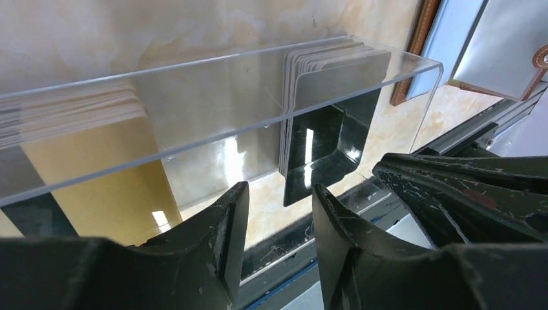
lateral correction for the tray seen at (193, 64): left
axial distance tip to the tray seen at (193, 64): 3.5 cm
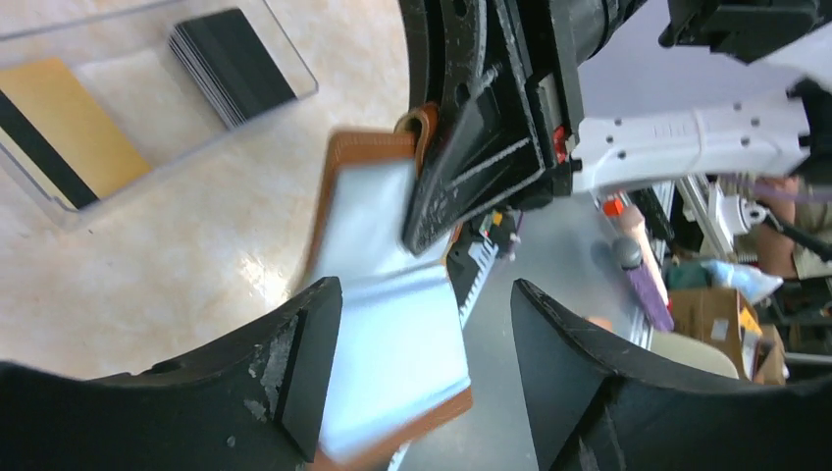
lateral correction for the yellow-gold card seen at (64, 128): left
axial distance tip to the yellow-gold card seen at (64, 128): 12.9 cm
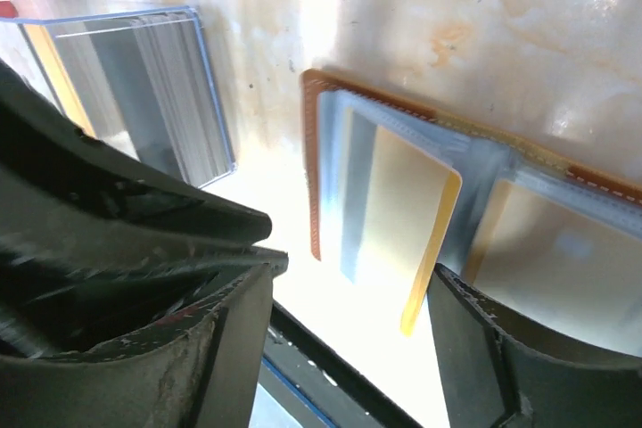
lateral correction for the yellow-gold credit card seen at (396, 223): right
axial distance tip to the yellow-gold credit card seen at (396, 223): 1.2 cm
